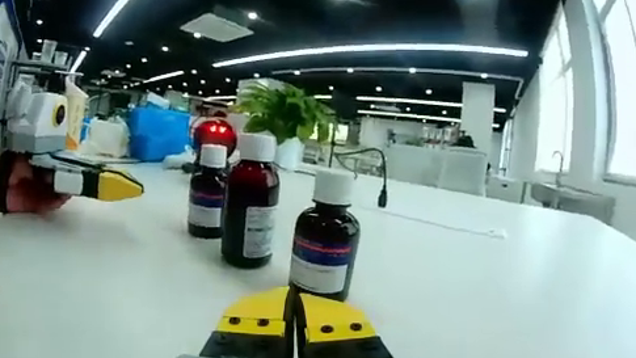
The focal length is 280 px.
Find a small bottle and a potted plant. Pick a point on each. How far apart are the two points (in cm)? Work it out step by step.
Small bottle: pixel (252, 201), depth ~ 22.5 cm
Potted plant: pixel (286, 113), depth ~ 94.5 cm
Gap across the image ~ 19.1 cm
Depth gap = 94.5 - 22.5 = 72.0 cm
Distance = sqrt(gap across the image**2 + depth gap**2) = sqrt(19.1**2 + 72.0**2) = 74.5 cm
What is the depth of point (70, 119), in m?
0.56
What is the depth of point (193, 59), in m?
5.29
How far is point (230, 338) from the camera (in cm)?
6.8
